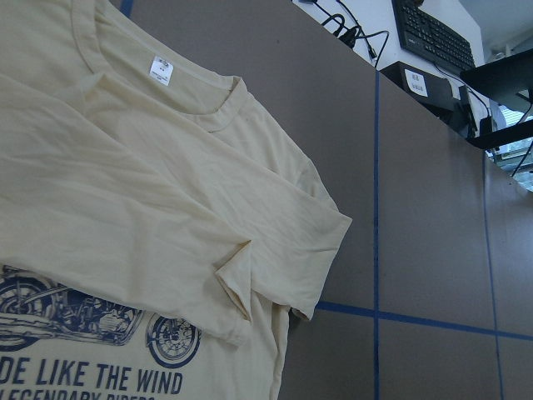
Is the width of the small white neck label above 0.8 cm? Yes.
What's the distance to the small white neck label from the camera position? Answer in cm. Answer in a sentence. I'd say 37.8 cm.
